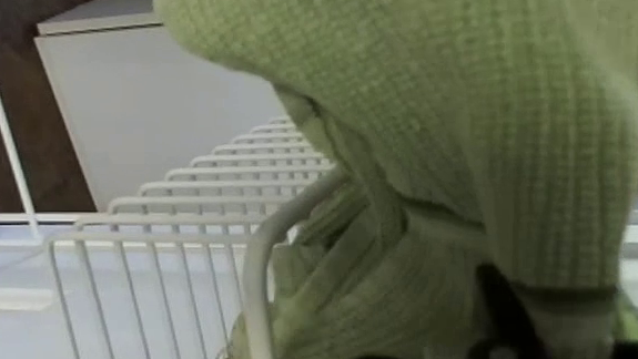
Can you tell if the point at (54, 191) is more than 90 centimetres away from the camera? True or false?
true
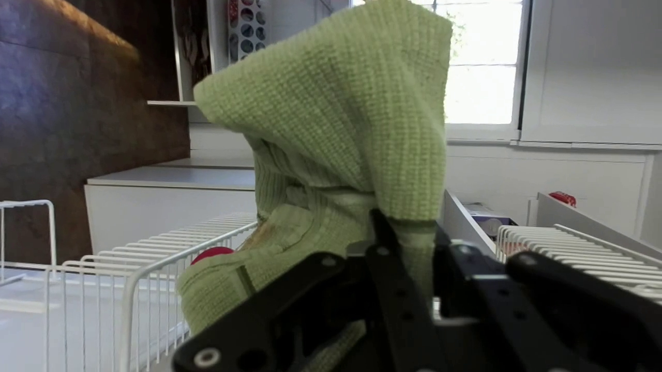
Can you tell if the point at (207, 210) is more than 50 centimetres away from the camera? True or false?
true
